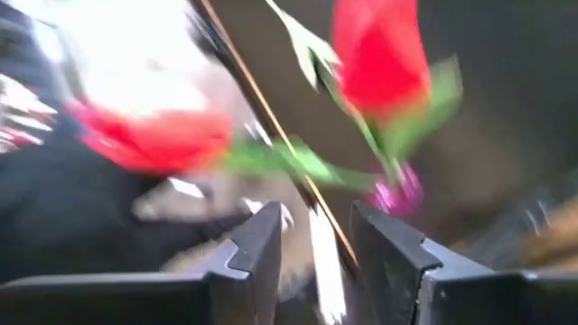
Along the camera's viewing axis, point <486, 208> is 34.2 cm out.
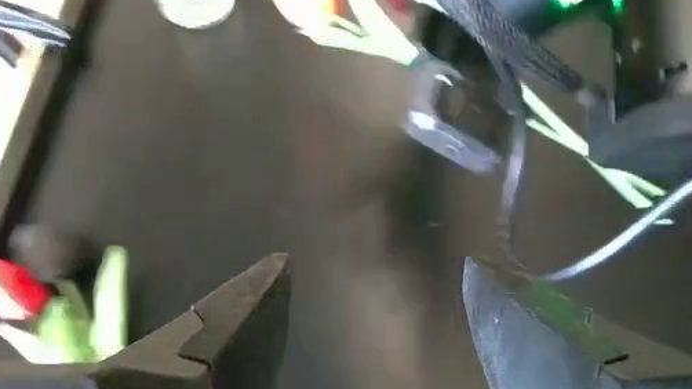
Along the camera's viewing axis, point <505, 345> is 8.4 cm out.
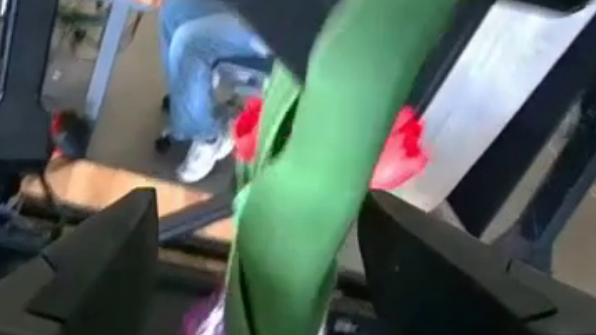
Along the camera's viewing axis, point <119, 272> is 7.4 cm out.
